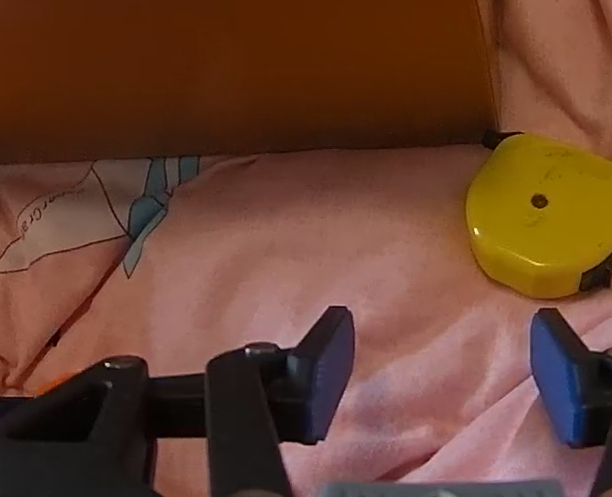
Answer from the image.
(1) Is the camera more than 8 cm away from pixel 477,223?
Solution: yes
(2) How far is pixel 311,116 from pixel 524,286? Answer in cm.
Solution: roughly 9.5 cm
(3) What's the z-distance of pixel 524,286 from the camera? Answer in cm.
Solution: Pixel 524,286 sits about 18.5 cm away.
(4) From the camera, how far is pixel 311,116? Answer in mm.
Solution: 224 mm, roughly.
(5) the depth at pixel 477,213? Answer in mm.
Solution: 193 mm or so.
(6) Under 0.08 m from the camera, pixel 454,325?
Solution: no
